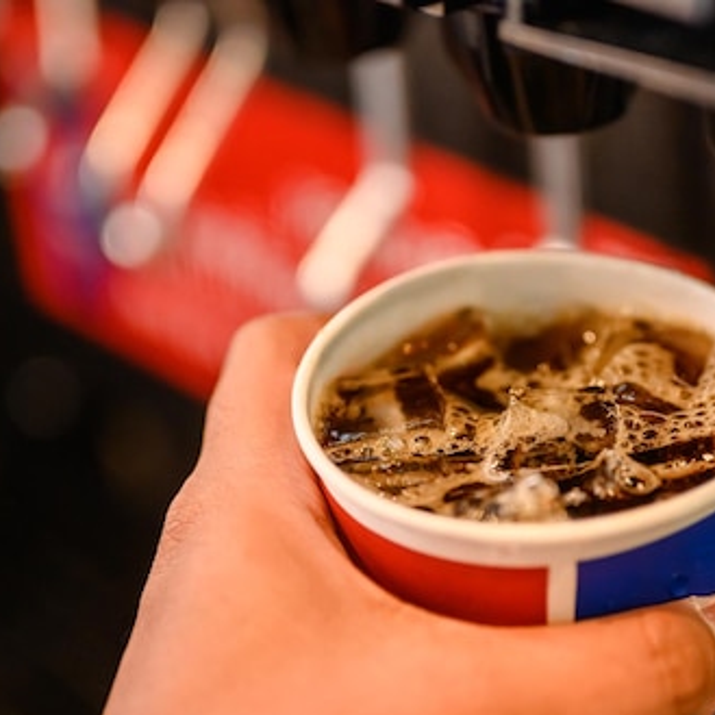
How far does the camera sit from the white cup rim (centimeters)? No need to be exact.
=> 43 centimetres
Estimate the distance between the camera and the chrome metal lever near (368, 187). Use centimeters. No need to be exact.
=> 67 centimetres
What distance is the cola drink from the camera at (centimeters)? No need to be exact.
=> 41 centimetres
